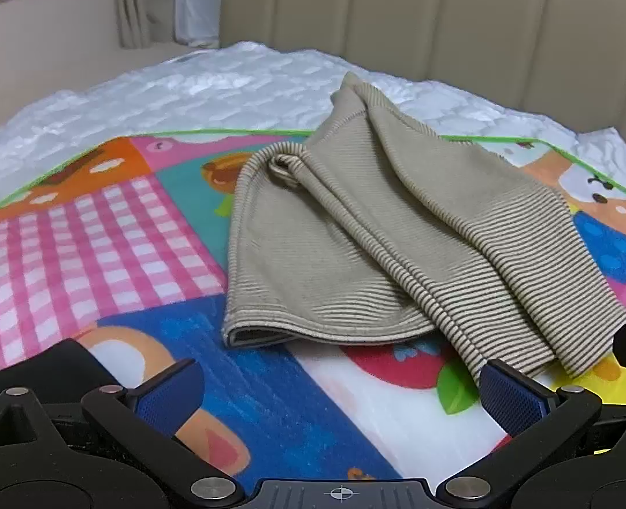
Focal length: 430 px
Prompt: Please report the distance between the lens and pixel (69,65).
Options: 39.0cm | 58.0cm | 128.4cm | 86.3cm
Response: 128.4cm

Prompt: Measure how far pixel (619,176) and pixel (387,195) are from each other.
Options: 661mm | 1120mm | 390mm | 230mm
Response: 390mm

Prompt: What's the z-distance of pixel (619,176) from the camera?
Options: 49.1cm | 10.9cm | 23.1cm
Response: 49.1cm

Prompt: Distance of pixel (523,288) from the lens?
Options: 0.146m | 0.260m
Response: 0.260m

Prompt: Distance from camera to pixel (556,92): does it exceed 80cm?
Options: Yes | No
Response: No

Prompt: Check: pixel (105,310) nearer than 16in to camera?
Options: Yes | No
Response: Yes

